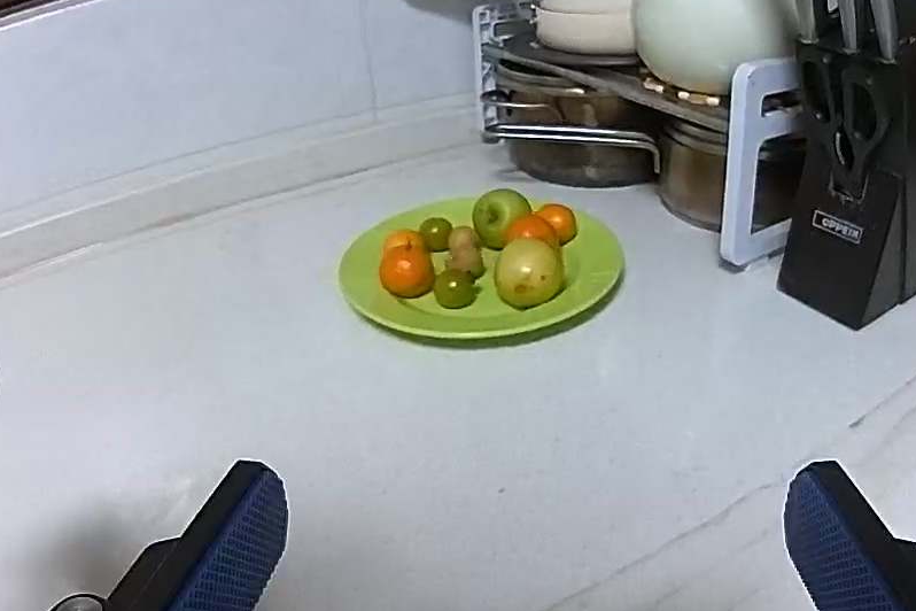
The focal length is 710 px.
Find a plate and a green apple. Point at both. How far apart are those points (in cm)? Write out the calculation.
Plate: at (592, 256), depth ≈ 55.1 cm
Green apple: at (528, 271), depth ≈ 48.3 cm
Offset in the image plane ≈ 5.0 cm
Depth offset = 55.1 - 48.3 = 6.8 cm
Straight-line distance = √(offset in the image plane² + depth offset²) = √(5.0² + 6.8²) = 8.4 cm
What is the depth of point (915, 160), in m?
0.422
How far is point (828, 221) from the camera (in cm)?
47.4
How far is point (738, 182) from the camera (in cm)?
50.1
